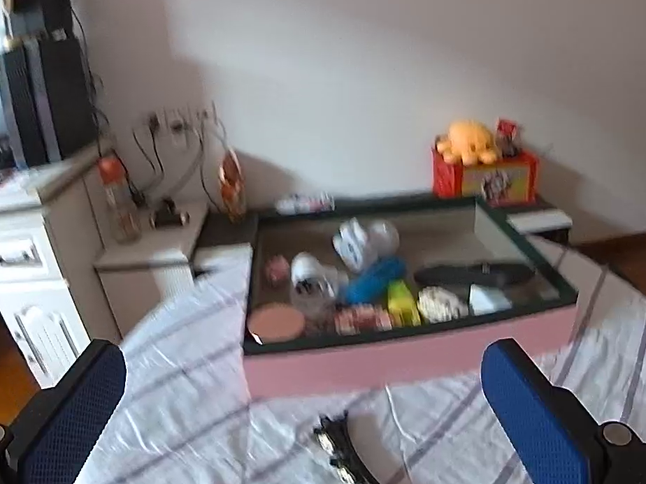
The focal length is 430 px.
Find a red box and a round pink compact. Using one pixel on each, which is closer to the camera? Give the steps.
Red box: at (505, 182), depth ≈ 129.2 cm
Round pink compact: at (276, 320), depth ≈ 32.7 cm
Comparison: 32.7 < 129.2
Answer: round pink compact
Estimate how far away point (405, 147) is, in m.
1.454
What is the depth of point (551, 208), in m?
1.274
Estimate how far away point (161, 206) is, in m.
1.391
